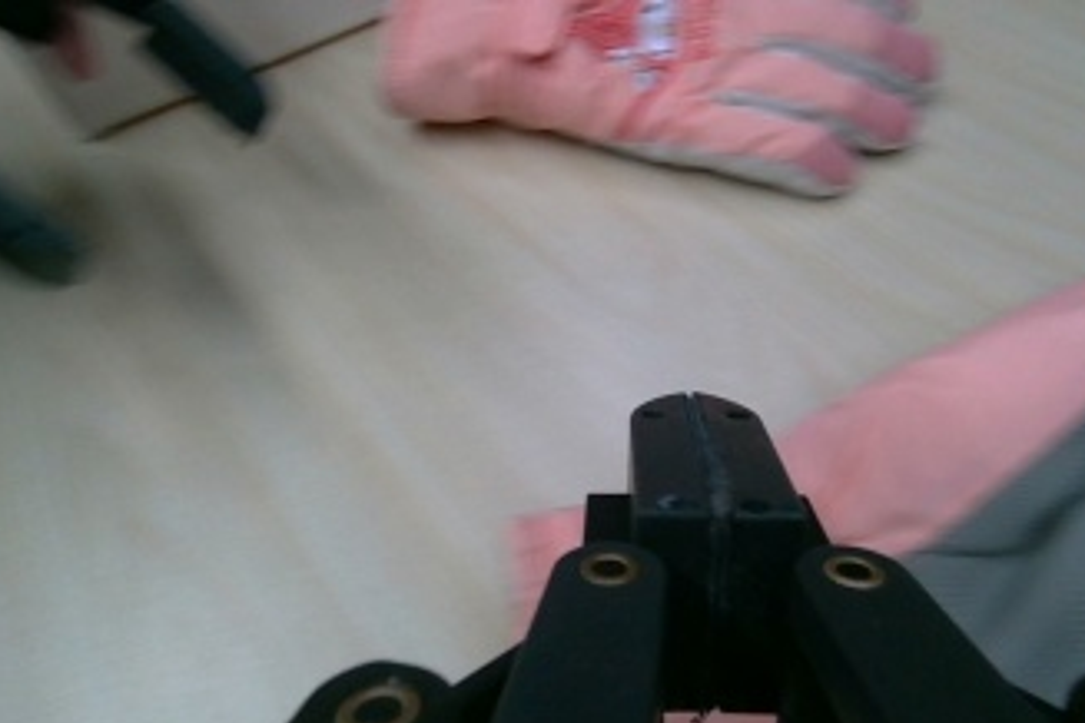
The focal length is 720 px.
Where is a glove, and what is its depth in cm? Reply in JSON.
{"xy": [748, 91], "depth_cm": 26.2}
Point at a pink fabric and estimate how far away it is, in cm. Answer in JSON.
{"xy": [897, 459], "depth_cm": 15.5}
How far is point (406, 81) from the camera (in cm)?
27.6
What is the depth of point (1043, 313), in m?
0.166
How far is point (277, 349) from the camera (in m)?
0.238
